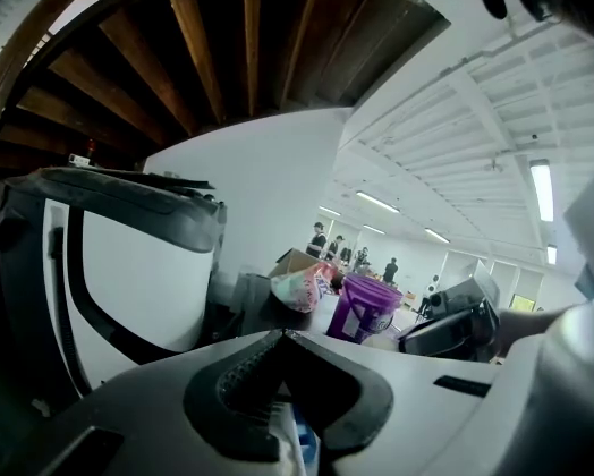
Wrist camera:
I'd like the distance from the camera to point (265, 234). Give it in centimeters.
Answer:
approx. 157.0 cm
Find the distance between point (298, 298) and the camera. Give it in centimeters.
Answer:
approx. 48.8 cm
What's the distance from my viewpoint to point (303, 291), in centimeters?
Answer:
approx. 49.7 cm
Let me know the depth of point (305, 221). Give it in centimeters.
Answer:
approx. 165.8 cm
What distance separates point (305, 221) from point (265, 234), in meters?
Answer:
approx. 0.400 m
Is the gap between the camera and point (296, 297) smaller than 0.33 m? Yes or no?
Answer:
no
